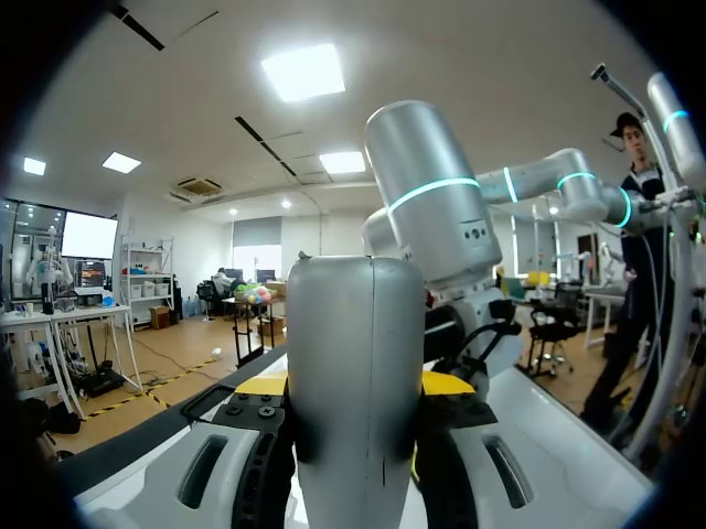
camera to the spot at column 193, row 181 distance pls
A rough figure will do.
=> Roughly 296cm.
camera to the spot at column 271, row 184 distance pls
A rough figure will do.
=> Roughly 379cm.
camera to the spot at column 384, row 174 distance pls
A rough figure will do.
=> Roughly 21cm.
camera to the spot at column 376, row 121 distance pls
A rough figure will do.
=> Roughly 20cm.
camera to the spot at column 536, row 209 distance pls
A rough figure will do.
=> Roughly 389cm.
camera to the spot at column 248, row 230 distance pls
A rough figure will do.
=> Roughly 514cm.
